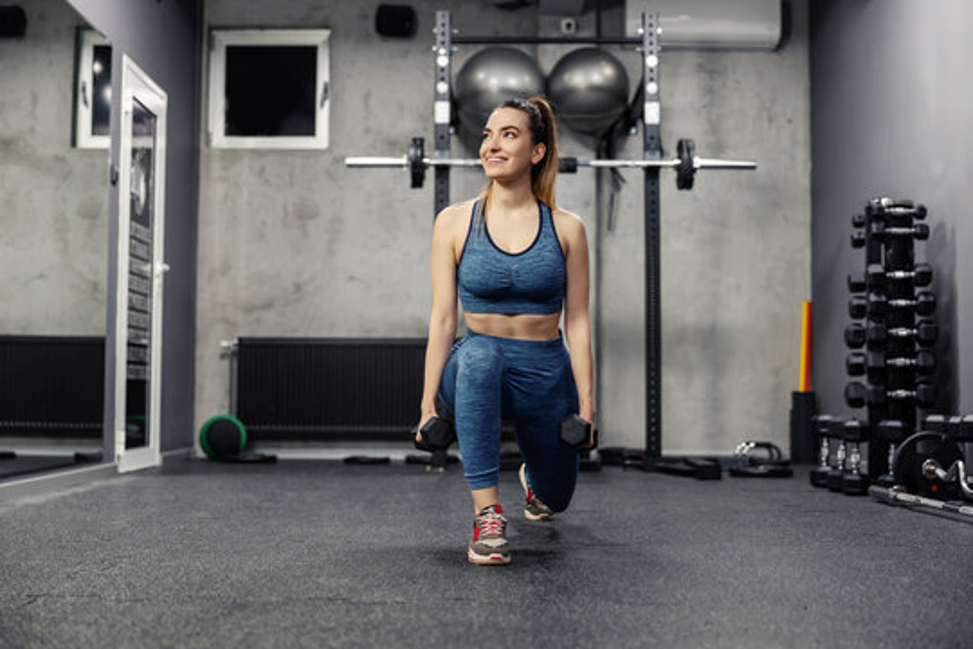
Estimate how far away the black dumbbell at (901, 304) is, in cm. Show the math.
Edge pixels: (856, 305), (936, 303)
Actual size ≈ 31.9 cm
Size in pixels = sqrt((936 - 856)^2 + (305 - 303)^2) = 80 px
Focal length ≈ 890 px
Depth = focal length * actual size / size in pixels = 890 * 31.9 / 80 = 354.9 cm
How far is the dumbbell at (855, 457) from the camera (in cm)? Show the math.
Edge pixels: (854, 419), (854, 495)
Actual size ≈ 30.4 cm
Size in pixels = 495 - 419 = 76 px
Depth = focal length * actual size / size in pixels = 890 * 30.4 / 76 = 356.0 cm
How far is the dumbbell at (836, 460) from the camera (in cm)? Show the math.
Edge pixels: (839, 420), (836, 491)
Actual size ≈ 28.8 cm
Size in pixels = sqrt((839 - 836)^2 + (491 - 420)^2) = 71 px
Depth = focal length * actual size / size in pixels = 890 * 28.8 / 71 = 361.0 cm
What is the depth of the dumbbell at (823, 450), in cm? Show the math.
Edge pixels: (825, 414), (819, 487)
Actual size ≈ 31.3 cm
Size in pixels = sqrt((825 - 819)^2 + (487 - 414)^2) = 73 px
Depth = focal length * actual size / size in pixels = 890 * 31.3 / 73 = 381.6 cm
